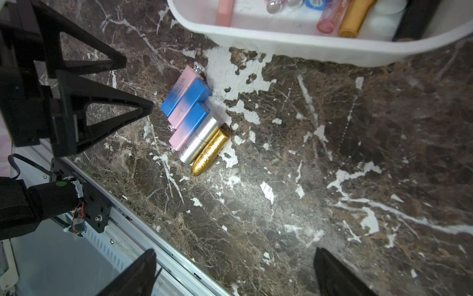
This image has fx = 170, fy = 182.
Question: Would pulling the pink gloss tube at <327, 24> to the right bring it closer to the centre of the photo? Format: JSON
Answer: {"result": "no"}

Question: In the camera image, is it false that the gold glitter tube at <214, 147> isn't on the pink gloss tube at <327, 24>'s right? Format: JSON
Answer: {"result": "no"}

